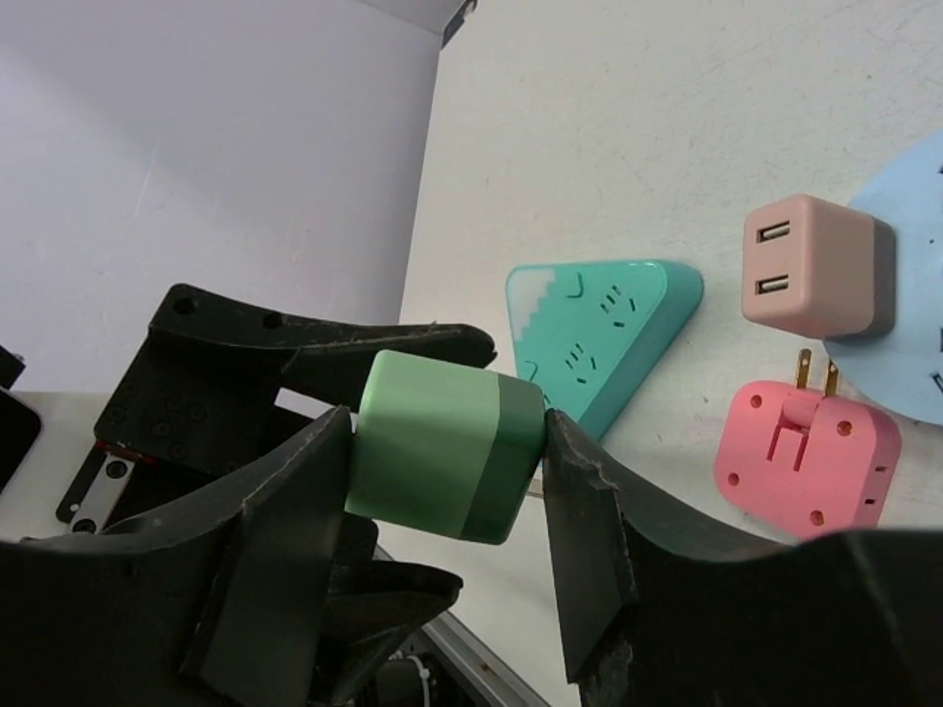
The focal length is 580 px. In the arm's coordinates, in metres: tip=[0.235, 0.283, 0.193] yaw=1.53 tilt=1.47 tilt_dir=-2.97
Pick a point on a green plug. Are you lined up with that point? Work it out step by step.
Green plug: at (441, 444)
Spot straight below the gripper: (841, 489)
Error right in the picture: about 0.012 m (as if seen from straight overhead; perspective puts the point's pixel left of the landing spot)
Error up in the picture: about -0.009 m (as if seen from straight overhead; perspective puts the point's pixel above the landing spot)
Picture right, in the arm's axes = (cos(yaw), sin(yaw)) = (cos(1.53), sin(1.53)) = (0.041, 0.999)
Picture up, in the arm's axes = (-sin(yaw), cos(yaw)) = (-0.999, 0.041)
Move = error right * picture right + error up * picture up = 0.012 * (0.041, 0.999) + (-0.009) * (-0.999, 0.041) = (0.009, 0.012) m
New position = tip + move = (0.235, 0.283) + (0.009, 0.012) = (0.244, 0.295) m
Length of the move = sqrt(0.009^2 + 0.012^2) = 0.015 m
Lined up (within 0.02 m)? 0.015 < 0.02, so yes
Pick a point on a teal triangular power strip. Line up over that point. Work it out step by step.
Teal triangular power strip: at (597, 330)
Spot straight below the gripper: (841, 489)
Error right in the picture: about -0.100 m
Error up in the picture: about 0.109 m
Picture right, in the arm's axes = (cos(yaw), sin(yaw)) = (cos(1.53), sin(1.53)) = (0.041, 0.999)
Picture up, in the arm's axes = (-sin(yaw), cos(yaw)) = (-0.999, 0.041)
Move = error right * picture right + error up * picture up = -0.100 * (0.041, 0.999) + 0.109 * (-0.999, 0.041) = (-0.113, -0.095) m
New position = tip + move = (0.235, 0.283) + (-0.113, -0.095) = (0.122, 0.188) m
Length of the move = sqrt((-0.113)^2 + (-0.095)^2) = 0.148 m
Lined up before moving (within 0.02 m)? 0.148 >= 0.02, so no
